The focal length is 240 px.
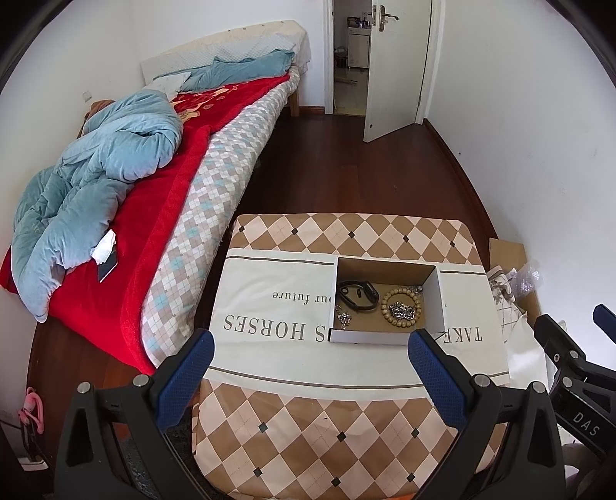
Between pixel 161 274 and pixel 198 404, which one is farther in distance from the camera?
pixel 161 274

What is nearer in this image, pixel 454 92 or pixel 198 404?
pixel 198 404

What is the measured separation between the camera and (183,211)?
517 millimetres

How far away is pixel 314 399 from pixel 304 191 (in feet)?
3.59

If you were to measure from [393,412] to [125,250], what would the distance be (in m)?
0.62

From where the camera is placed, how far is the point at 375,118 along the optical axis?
1415 mm

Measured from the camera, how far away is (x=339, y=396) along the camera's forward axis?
0.32m

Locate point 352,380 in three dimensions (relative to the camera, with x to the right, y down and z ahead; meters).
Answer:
(0.066, 0.187, 0.332)

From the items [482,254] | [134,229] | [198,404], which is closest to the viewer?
[198,404]

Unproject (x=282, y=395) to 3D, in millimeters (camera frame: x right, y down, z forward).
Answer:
(-43, 208, 322)

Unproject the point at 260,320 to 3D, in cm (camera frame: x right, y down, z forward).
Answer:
(-8.5, 10.4, 39.4)

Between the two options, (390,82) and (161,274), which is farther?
(390,82)

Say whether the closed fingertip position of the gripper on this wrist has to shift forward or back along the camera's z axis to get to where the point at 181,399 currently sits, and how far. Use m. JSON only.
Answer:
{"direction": "back", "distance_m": 0.059}

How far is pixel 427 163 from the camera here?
1.42m

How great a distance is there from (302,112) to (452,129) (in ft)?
4.34

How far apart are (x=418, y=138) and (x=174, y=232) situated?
1.94m

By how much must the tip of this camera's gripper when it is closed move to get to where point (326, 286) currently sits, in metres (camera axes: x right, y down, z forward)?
(0.030, 0.012, 0.297)

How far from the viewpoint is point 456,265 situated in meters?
0.44

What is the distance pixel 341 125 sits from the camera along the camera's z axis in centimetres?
172.2

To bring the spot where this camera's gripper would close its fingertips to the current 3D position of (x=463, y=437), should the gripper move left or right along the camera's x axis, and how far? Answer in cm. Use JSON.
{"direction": "right", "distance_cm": 4.2}

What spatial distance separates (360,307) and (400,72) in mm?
1779

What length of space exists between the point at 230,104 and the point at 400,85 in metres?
1.26

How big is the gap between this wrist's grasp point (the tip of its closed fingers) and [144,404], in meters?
0.10

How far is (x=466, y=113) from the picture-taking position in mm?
1075

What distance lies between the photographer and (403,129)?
1720 millimetres

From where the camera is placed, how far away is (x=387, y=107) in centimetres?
141.7

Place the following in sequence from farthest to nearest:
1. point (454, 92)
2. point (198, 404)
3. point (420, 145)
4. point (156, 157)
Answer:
point (420, 145), point (454, 92), point (156, 157), point (198, 404)
